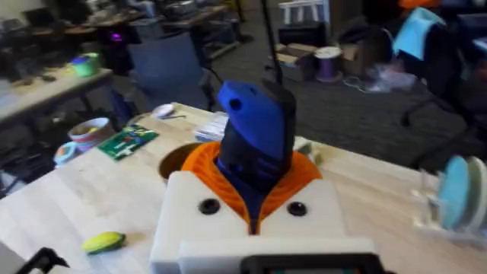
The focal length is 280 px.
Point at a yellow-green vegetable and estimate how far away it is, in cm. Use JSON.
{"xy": [104, 243], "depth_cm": 55.7}
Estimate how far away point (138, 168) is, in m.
0.792
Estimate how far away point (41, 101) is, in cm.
183.9
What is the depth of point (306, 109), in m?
2.761
